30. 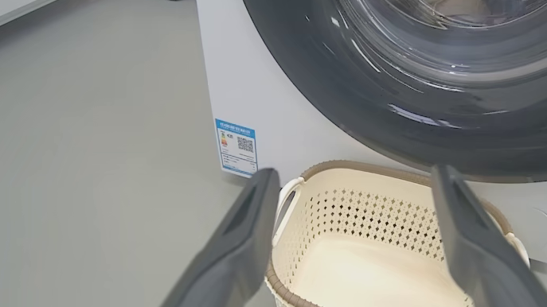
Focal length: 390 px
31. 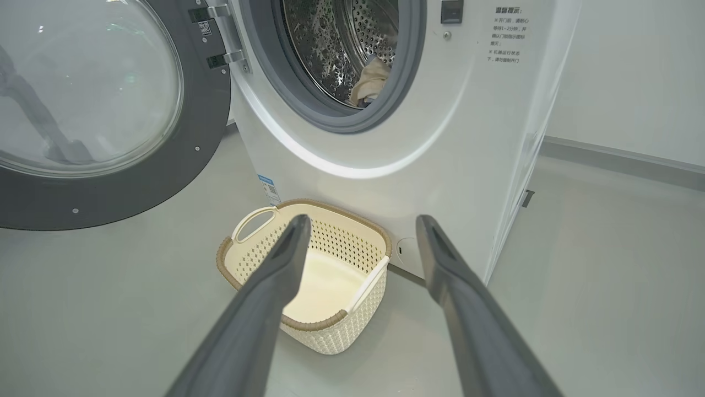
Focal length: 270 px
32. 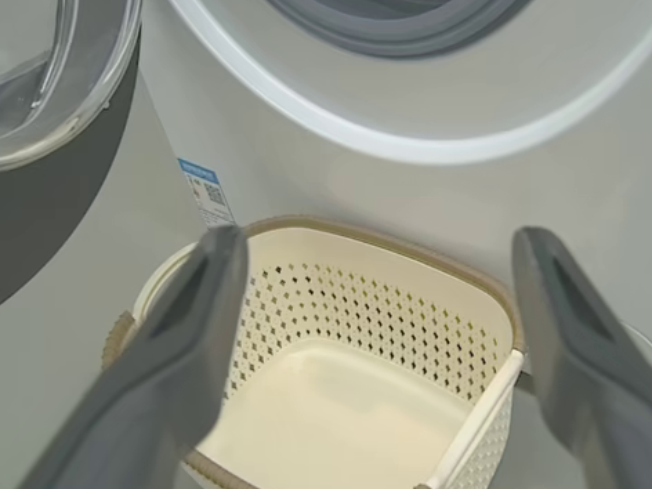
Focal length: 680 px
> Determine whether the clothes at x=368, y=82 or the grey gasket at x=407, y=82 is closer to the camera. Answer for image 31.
grey gasket
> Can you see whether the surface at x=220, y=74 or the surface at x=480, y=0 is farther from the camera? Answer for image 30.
surface at x=220, y=74
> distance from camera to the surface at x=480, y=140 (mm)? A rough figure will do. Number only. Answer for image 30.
383
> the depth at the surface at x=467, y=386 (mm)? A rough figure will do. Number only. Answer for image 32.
553
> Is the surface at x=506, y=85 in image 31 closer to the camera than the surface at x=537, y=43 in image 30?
yes
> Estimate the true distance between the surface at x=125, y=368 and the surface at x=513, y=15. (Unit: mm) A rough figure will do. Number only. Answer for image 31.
756
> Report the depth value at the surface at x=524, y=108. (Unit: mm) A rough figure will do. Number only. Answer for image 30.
351
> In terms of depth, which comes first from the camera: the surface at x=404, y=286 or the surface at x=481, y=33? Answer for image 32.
surface at x=481, y=33
